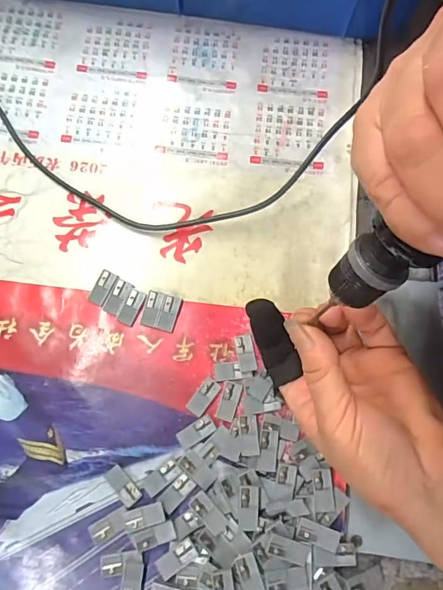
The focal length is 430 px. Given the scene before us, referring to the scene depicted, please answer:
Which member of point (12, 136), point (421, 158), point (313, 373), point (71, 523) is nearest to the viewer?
point (421, 158)

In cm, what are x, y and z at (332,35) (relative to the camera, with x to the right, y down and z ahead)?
(10.2, -23.8, 39.3)

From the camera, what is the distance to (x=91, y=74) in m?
0.386

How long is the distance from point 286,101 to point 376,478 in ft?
1.027

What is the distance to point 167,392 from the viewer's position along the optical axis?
0.322m

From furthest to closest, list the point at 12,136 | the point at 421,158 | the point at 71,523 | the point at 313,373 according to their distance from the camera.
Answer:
the point at 12,136
the point at 71,523
the point at 313,373
the point at 421,158

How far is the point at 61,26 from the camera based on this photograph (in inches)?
15.67

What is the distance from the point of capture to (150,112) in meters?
0.378

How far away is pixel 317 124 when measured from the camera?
0.377 m

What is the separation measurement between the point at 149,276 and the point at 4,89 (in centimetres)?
21.8

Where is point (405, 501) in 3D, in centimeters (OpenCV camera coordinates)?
(9.0, 10.1, 21.0)

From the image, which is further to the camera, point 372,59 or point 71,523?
point 372,59

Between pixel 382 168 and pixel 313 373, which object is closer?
pixel 382 168

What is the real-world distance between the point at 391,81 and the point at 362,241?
0.065 m

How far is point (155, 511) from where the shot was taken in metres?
0.296

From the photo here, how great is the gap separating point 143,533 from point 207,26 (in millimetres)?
426

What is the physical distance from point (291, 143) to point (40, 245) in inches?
8.91

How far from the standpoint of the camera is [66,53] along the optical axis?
0.392 metres

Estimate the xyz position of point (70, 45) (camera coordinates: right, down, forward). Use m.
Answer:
(-0.139, -0.229, 0.395)

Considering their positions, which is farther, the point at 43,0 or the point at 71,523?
the point at 43,0

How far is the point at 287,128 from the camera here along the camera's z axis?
1.232 feet

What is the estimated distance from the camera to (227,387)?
1.050 feet

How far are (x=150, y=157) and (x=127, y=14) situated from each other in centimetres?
14.9
